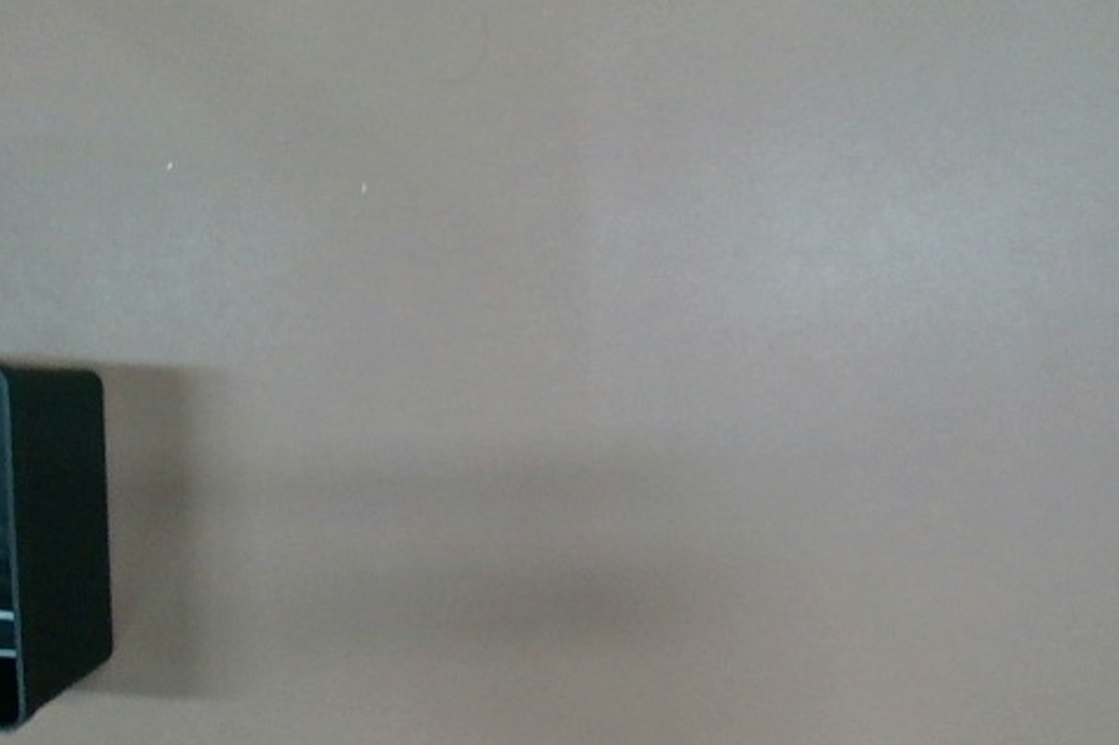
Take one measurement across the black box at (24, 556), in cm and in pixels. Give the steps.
Physical span ≈ 22.9 cm
Edges: (24, 367), (24, 720)
Span in pixels = 720 - 367 = 353 px
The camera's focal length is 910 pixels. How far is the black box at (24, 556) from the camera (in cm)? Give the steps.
Distance from the camera = focal length · physical span / span in pixels = 910 · 22.9 / 353 = 59.0 cm
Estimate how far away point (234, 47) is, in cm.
61.4
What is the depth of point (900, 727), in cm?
67.3
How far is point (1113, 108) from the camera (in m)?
0.60
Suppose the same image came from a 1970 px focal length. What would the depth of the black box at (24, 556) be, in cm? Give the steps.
Distance from the camera = focal length · physical span / span in pixels = 1970 · 22.9 / 353 = 127.8 cm
